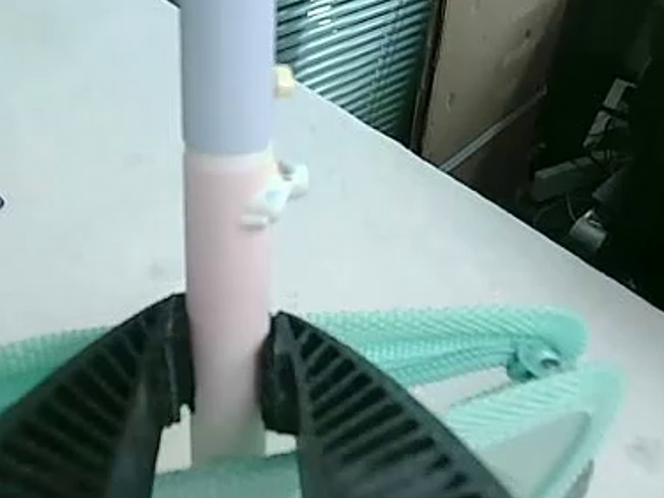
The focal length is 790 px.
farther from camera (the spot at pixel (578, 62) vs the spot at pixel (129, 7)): The spot at pixel (578, 62)
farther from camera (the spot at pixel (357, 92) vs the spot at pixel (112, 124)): The spot at pixel (357, 92)
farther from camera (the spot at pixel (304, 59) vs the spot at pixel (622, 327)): The spot at pixel (304, 59)
